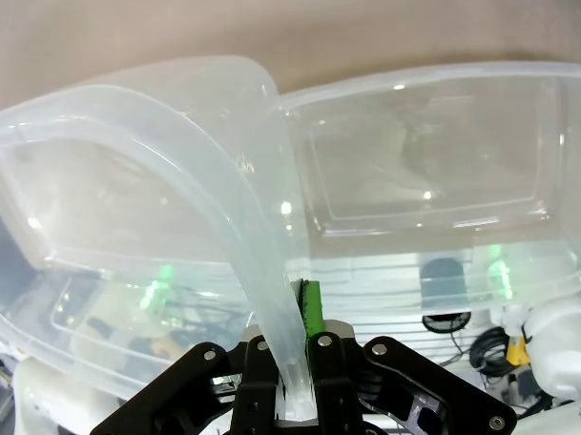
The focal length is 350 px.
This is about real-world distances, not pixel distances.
Going straight from pixel 393,93 to pixel 151,74 covers 24.0 cm.
Going straight from pixel 493,155 to pixel 507,120 covers 3.9 cm.
Going straight from pixel 18,30 to pixel 558,312 covers 81.9 cm.
